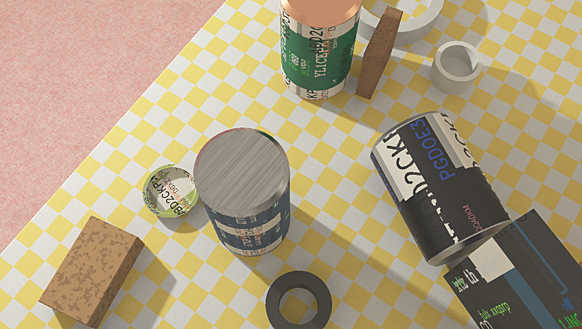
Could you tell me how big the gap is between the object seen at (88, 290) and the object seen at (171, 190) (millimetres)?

25 millimeters

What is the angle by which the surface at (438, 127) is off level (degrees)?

19 deg

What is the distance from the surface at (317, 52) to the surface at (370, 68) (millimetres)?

58 millimeters

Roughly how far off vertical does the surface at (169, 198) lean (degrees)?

90 deg

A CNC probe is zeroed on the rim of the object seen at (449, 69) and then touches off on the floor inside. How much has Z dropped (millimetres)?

20 millimeters

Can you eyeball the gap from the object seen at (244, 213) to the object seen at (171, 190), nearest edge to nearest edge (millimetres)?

18 millimeters

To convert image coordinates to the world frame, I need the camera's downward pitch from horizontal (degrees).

67 deg

